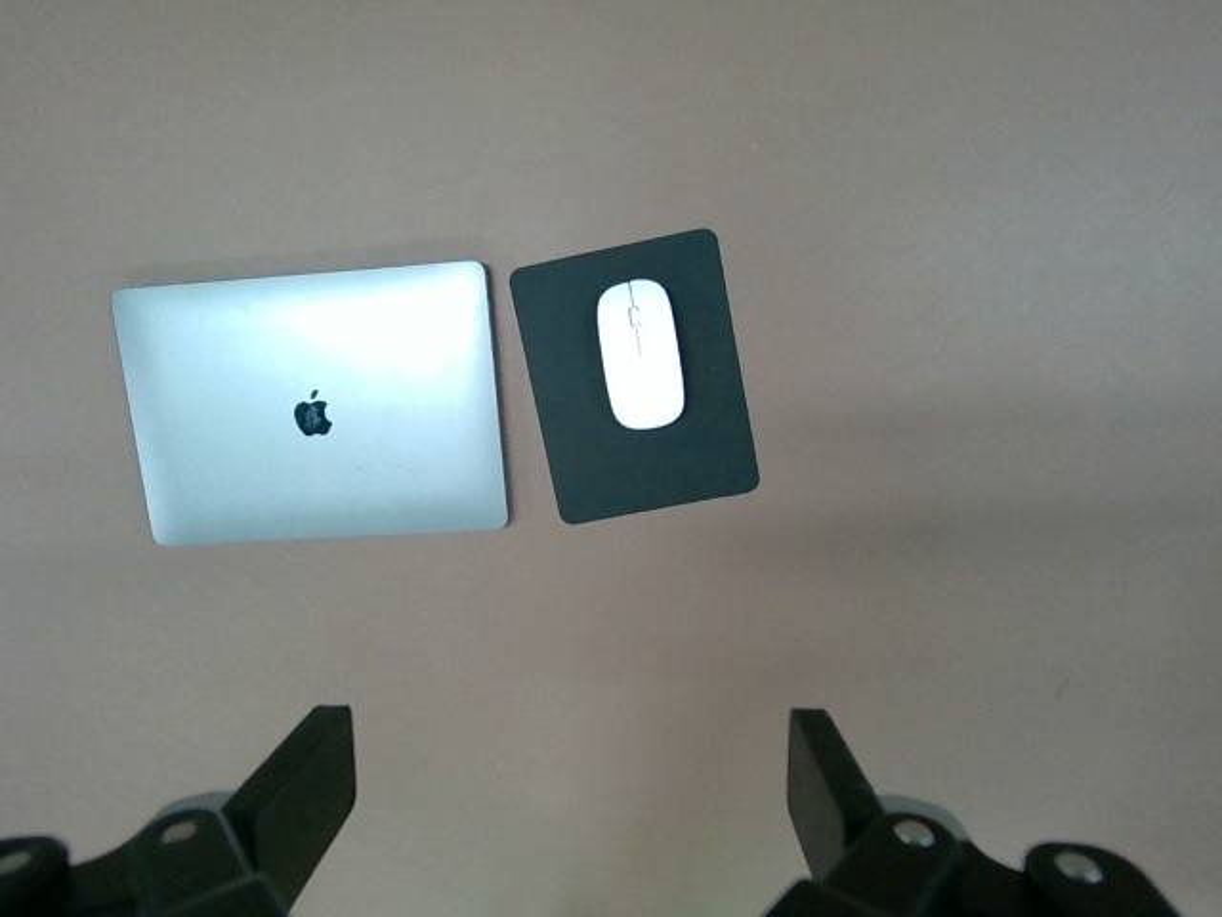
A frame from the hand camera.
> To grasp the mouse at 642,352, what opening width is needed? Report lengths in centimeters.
5.9 cm
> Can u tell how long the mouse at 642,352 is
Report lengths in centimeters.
11.2 cm
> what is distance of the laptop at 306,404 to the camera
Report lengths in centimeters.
59.2 cm
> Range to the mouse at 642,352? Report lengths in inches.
22.0 in
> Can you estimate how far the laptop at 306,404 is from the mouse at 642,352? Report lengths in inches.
10.7 in
